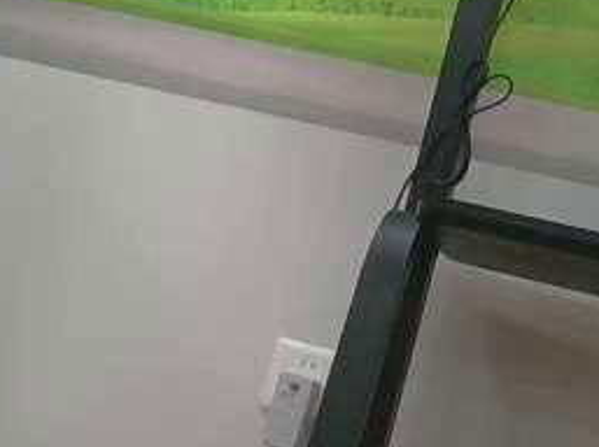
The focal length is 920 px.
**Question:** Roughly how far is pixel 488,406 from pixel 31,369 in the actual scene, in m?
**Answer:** 0.539 meters

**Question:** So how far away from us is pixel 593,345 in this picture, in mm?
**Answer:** 967 millimeters

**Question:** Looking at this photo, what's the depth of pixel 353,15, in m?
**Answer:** 1.091 meters

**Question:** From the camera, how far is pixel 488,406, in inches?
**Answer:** 38.8 inches

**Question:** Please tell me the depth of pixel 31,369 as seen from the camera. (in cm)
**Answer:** 111.6 centimeters

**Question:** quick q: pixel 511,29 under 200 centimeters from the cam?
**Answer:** Yep

